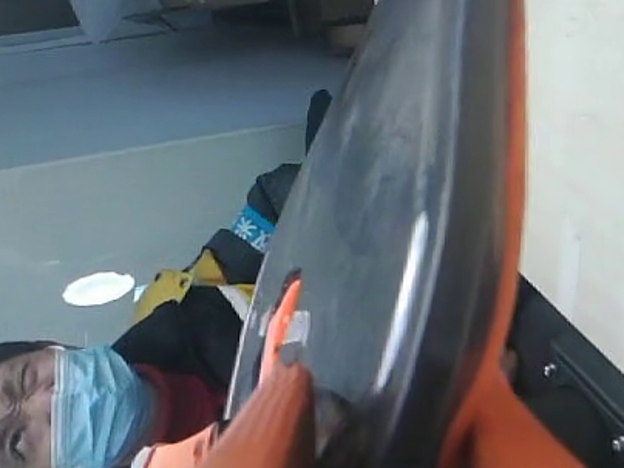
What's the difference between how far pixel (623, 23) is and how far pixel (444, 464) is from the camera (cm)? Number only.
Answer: 29.2
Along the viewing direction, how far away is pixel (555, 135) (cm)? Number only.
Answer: 45.4
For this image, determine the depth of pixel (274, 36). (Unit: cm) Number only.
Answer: 182.6
